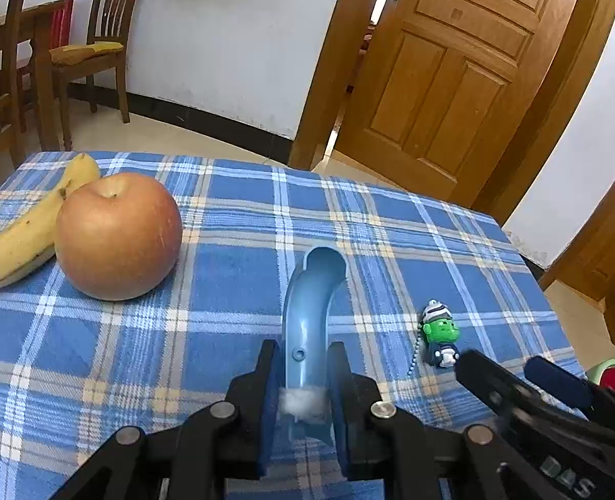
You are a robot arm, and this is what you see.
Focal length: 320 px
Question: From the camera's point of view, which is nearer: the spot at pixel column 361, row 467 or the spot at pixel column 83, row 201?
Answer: spot at pixel column 361, row 467

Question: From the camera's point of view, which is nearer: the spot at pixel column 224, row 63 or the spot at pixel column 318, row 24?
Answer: spot at pixel column 318, row 24

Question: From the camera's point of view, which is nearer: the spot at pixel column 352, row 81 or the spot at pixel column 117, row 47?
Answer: spot at pixel column 117, row 47

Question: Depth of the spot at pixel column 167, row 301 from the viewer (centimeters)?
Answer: 16.4

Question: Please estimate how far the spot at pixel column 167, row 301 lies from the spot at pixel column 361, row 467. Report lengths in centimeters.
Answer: 14.1

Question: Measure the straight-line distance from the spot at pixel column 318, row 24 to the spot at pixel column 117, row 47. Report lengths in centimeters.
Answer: 93.8

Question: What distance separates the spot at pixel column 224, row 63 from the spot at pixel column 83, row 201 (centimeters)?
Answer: 136.3

